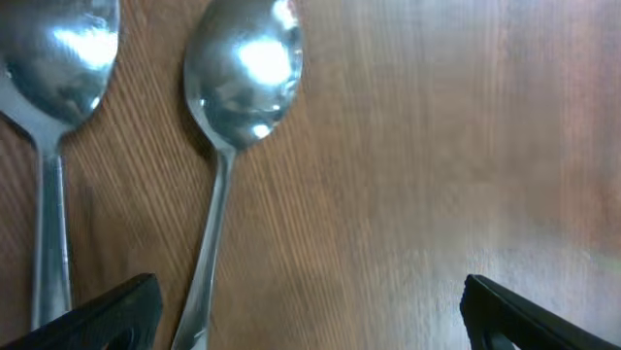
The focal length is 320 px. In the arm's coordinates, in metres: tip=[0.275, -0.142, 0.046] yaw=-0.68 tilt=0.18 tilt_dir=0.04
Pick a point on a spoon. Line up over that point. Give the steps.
Spoon: at (59, 34)
Spot straight below the gripper: (292, 212)
Gap right in the picture ≈ -0.081 m
Gap up in the picture ≈ 0.075 m
Picture right, in the arm's axes = (cos(yaw), sin(yaw)) = (cos(-0.68), sin(-0.68)) = (0.778, -0.629)
Picture up, in the arm's axes = (-sin(yaw), cos(yaw)) = (0.629, 0.778)
Move = gap right × picture right + gap up × picture up = -0.081 × (0.778, -0.629) + 0.075 × (0.629, 0.778) = (-0.016, 0.109) m
Goal = tip + move = (0.275, -0.142) + (-0.016, 0.109) = (0.259, -0.033) m
Distance to move = √((-0.016)² + 0.109²) = 0.110 m
Lined up already (within 0.02 m)? 0.110 ≥ 0.02, so no
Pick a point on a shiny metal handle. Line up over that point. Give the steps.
Shiny metal handle: at (52, 285)
Spot straight below the gripper: (292, 212)
Gap right in the picture ≈ -0.109 m
Gap up in the picture ≈ -0.030 m
Picture right, in the arm's axes = (cos(yaw), sin(yaw)) = (cos(-0.68), sin(-0.68)) = (0.778, -0.629)
Picture up, in the arm's axes = (-sin(yaw), cos(yaw)) = (0.629, 0.778)
Move = gap right × picture right + gap up × picture up = -0.109 × (0.778, -0.629) + (-0.030) × (0.629, 0.778) = (-0.104, 0.045) m
Goal = tip + move = (0.275, -0.142) + (-0.104, 0.045) = (0.171, -0.097) m
Distance to move = √((-0.104)² + 0.045²) = 0.113 m
Lined up already (within 0.02 m)? 0.113 ≥ 0.02, so no
